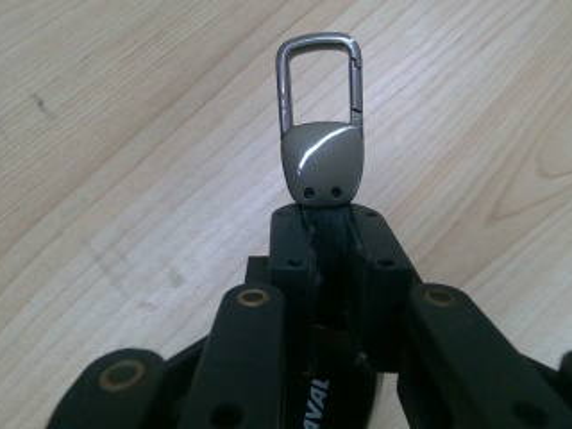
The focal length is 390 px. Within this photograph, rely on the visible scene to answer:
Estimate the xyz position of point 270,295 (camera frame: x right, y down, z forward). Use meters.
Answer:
(-0.003, 0.016, 0.075)

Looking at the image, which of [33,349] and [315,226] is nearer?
[315,226]

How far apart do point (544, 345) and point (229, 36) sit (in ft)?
0.610

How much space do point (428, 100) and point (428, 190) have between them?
40 mm

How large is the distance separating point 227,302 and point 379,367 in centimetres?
3.7

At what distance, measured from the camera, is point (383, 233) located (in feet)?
0.303

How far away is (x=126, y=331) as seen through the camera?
159mm

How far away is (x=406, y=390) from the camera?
2.98 inches

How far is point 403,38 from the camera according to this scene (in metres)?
0.173

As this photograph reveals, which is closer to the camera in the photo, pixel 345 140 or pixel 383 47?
pixel 345 140

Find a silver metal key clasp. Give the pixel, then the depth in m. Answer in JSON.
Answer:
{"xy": [320, 161], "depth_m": 0.100}

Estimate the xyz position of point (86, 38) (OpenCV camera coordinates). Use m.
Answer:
(-0.092, -0.081, 0.177)

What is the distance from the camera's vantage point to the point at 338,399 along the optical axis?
92mm

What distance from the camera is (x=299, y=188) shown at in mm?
102

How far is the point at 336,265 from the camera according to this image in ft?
0.334

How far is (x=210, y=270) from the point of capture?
6.36 inches

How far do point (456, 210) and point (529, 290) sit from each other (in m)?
0.043
